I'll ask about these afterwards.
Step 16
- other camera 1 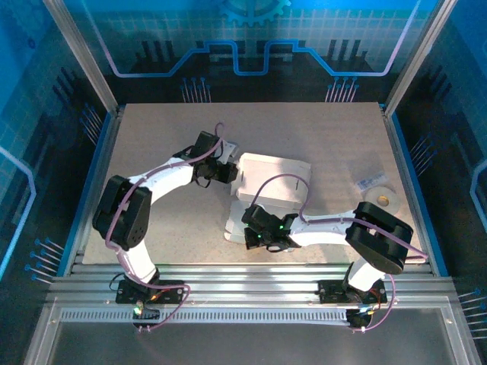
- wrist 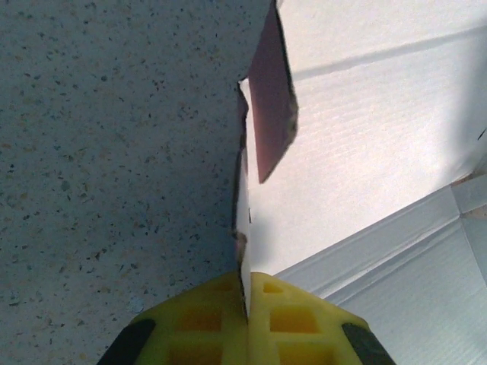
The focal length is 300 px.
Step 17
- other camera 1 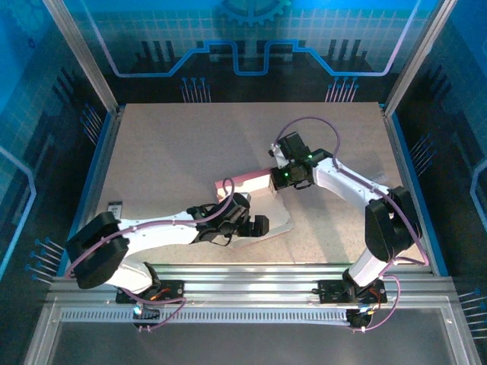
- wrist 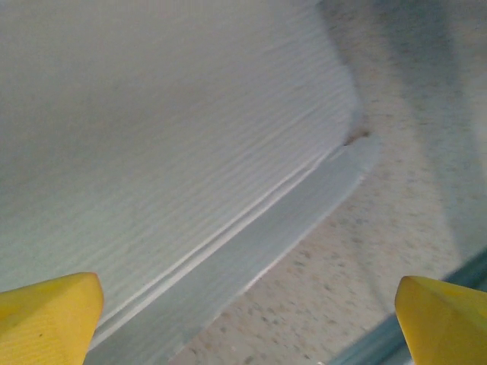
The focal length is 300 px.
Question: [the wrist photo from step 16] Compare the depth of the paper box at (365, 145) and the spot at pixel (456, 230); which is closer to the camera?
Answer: I'd say the paper box at (365, 145).

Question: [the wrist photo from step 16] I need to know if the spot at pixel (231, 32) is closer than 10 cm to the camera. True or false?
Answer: False

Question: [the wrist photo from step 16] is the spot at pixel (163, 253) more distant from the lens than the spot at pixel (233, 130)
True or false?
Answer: False

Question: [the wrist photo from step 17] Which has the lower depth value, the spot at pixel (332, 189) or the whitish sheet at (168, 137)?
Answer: The whitish sheet at (168, 137), by the look of it.

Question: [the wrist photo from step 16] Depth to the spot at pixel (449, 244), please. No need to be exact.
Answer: Depth: 23 cm.

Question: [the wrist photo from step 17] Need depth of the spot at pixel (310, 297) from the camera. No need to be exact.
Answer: 18 cm from the camera.

